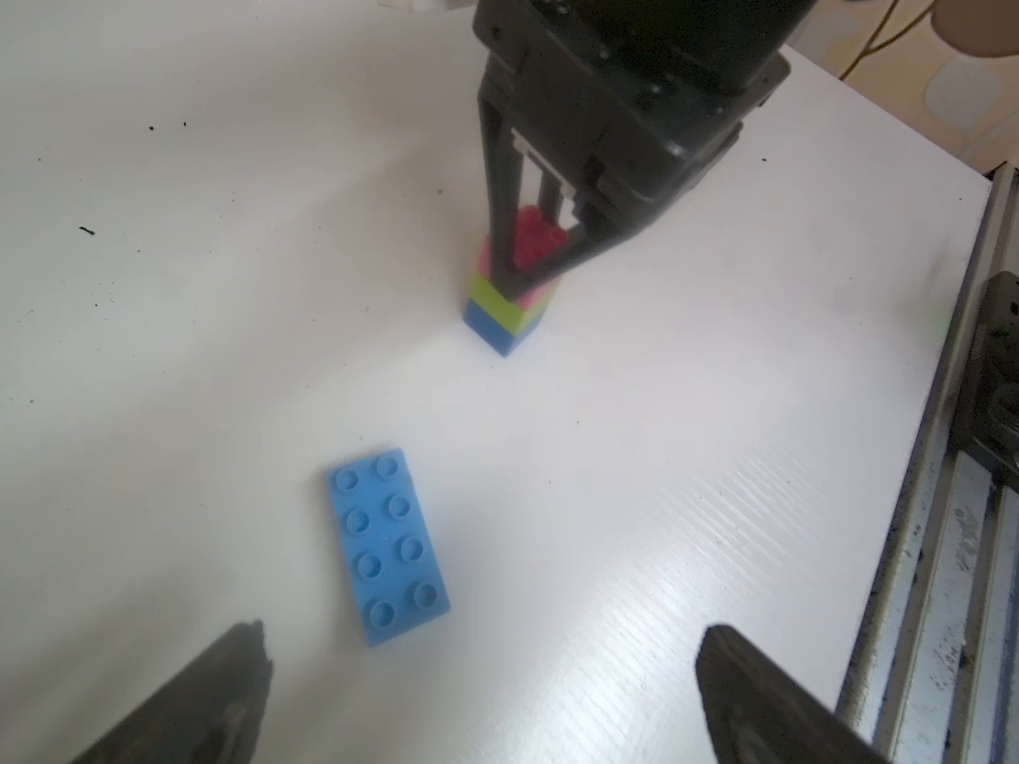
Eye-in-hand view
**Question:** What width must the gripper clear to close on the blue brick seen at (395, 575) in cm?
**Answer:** 3.1cm

